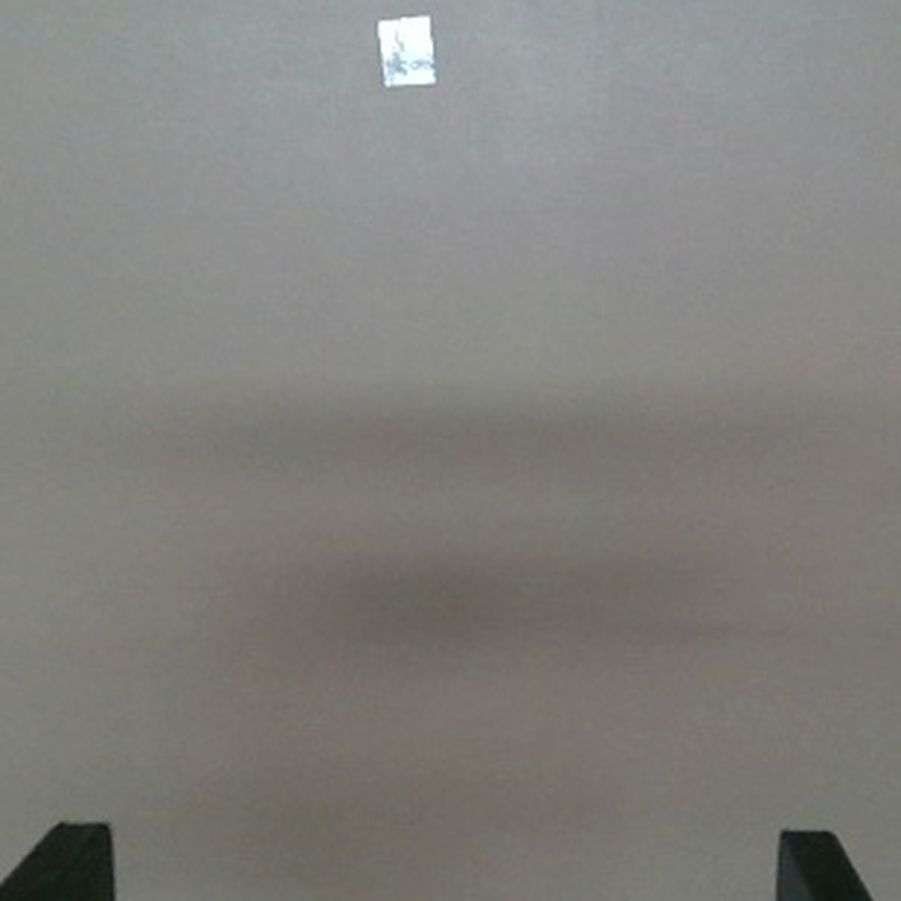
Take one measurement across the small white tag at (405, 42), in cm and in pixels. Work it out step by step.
Actual size ≈ 3.2 cm
Opposite edges: (403, 17), (411, 86)
Size in the image = √((411 − 403)² + (86 − 17)²) = 69 px
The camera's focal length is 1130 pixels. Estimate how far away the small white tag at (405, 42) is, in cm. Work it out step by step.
Distance from the camera = focal length × actual size ÷ size in the image = 1130 × 3.2 ÷ 69 = 52.4 cm
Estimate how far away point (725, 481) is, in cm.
57.5
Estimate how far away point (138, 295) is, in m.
0.549
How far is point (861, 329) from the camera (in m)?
0.558
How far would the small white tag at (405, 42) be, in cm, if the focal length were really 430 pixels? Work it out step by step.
Distance from the camera = focal length × actual size ÷ size in the image = 430 × 3.2 ÷ 69 = 19.9 cm
